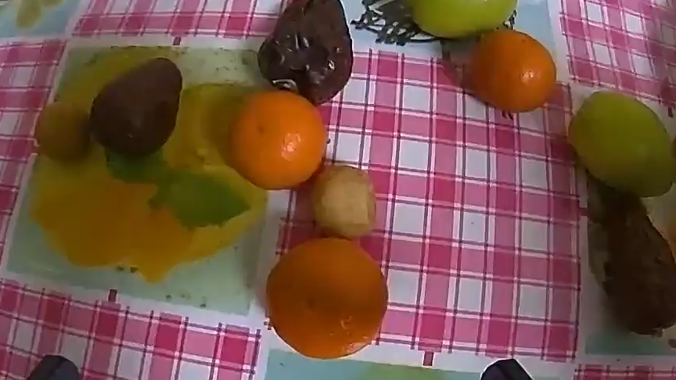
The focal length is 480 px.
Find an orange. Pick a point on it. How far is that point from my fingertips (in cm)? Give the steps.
Where the fingertips would meet: pixel (274, 342), depth ≈ 13.1 cm
Orange: pixel (326, 288), depth ≈ 14.8 cm
Forward = object depth − fingertip depth = 14.8 − 13.1 = 1.7 cm
Right of the fingertips ≈ 1.6 cm
Down from the fingertips ≈ -1.3 cm
Distance = √(forward² + right² + down²) = √(1.7² + 1.6² + (-1.3)²) = 2.7 cm
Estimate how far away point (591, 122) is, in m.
0.156
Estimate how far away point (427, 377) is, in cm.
16.4
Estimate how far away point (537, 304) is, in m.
0.166
